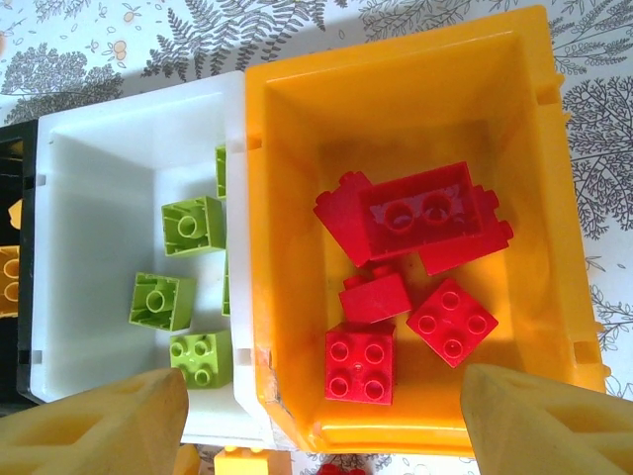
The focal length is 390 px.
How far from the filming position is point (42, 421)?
0.068 meters

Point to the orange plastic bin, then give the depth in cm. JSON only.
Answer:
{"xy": [554, 198], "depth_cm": 13.1}

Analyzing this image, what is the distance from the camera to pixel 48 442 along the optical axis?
6.7 cm

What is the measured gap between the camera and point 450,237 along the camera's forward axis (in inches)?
6.29

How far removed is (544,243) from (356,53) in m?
0.102

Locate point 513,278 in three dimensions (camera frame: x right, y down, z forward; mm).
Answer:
(95, 20, 187)

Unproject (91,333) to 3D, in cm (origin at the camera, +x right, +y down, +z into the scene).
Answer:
(-12.5, 5.3, 21.0)

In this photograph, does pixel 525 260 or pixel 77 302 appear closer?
pixel 525 260

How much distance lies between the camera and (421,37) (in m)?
0.149

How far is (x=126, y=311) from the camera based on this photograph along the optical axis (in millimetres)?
236

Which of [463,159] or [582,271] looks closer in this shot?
[582,271]

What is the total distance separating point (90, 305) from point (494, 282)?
218mm

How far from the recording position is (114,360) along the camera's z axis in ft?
0.731

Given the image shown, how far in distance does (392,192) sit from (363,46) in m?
0.061

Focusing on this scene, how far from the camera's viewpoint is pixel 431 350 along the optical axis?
20.6cm

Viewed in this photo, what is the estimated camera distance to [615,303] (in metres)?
0.188

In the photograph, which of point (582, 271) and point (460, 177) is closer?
point (582, 271)

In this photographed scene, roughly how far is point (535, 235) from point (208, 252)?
7.24 inches
